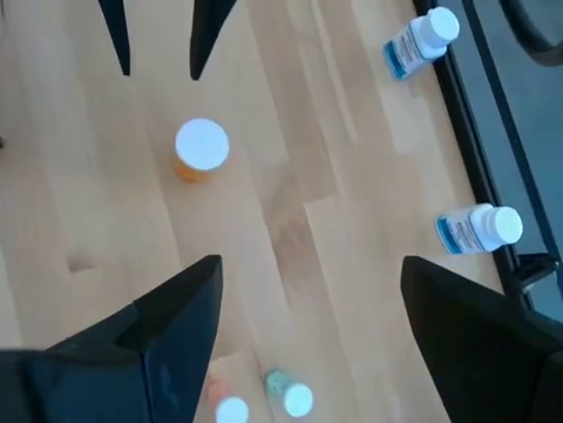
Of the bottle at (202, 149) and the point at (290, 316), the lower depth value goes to the bottle at (202, 149).
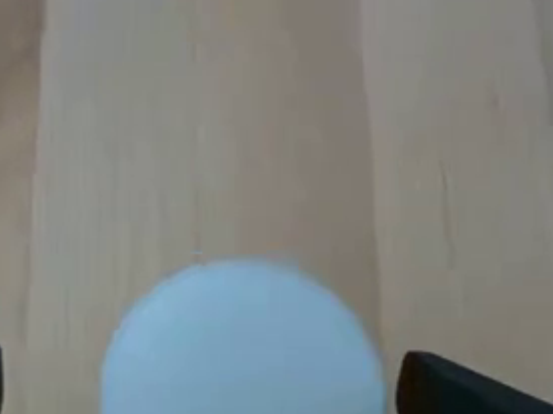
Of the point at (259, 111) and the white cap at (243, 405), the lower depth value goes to the white cap at (243, 405).
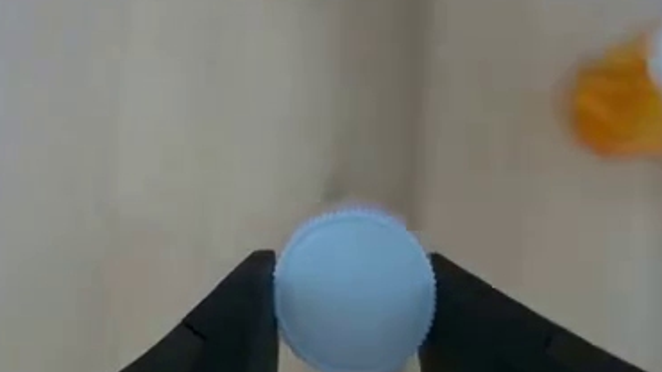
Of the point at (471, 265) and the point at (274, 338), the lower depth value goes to the point at (274, 338).
